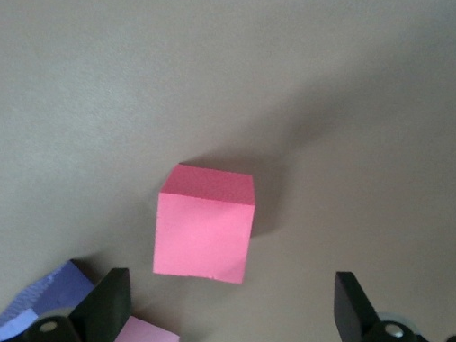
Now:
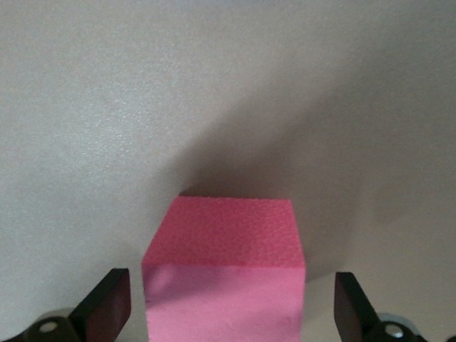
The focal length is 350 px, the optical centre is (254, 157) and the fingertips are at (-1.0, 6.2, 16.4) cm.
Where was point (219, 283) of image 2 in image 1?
[203, 209]
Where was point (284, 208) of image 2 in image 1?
[247, 179]
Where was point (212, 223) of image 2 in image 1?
[201, 180]
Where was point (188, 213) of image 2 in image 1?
[186, 173]
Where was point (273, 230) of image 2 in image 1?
[239, 188]
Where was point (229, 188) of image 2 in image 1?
[214, 166]
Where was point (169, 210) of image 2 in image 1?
[173, 169]
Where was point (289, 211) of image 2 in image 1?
[250, 181]
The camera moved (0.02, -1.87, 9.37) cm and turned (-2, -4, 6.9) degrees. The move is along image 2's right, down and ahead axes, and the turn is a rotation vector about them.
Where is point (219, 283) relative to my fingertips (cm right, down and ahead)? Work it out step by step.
In image 1: (203, 209)
Lens distortion: small
Corrected for the turn = (203, 209) rotated by (2, 4, -6.9) degrees = (234, 200)
Shift in y = 200 − 283 = -83 px
Pixels from centre = 200 − 157 = 43 px
Depth = (focal length × move down − pixels from centre × move ahead) / shift = (350 × (-1.87) − 43 × 9.37) / (-83) = (-654.5 − 402.91) / (-83) = -1057.41 / (-83) = 12.7 cm
Right of the camera = (x − centre x) × depth / focal length = (219 − 254) × 12.7 / 350 = -1.3 cm
Down from the camera = (y − centre y) × depth / focal length = (283 − 157) × 12.7 / 350 = 4.6 cm
Offset = (right, down, depth) − fingertips = (-1.3, 4.6, 12.7) − (-1.0, 6.2, 16.4) = (-0.3, -1.6, -3.7) cm
Between the fingers? no
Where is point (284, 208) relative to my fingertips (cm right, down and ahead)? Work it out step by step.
In image 1: (247, 179)
Lens distortion: small
Corrected for the turn = (247, 179) rotated by (2, 4, -6.9) degrees = (273, 166)
Shift in y = 166 − 208 = -42 px
Pixels from centre = 166 − 157 = 9 px
Depth = (focal length × move down − pixels from centre × move ahead) / shift = (350 × (-1.87) − 9 × 9.37) / (-42) = (-654.5 − 84.33) / (-42) = -738.83 / (-42) = 17.6 cm
Right of the camera = (x − centre x) × depth / focal length = (284 − 254) × 17.6 / 350 = 1.5 cm
Down from the camera = (y − centre y) × depth / focal length = (208 − 157) × 17.6 / 350 = 2.6 cm
Offset = (right, down, depth) − fingertips = (1.5, 2.6, 17.6) − (-1.0, 6.2, 16.4) = (2.5, -3.6, 1.2) cm
Between the fingers? no
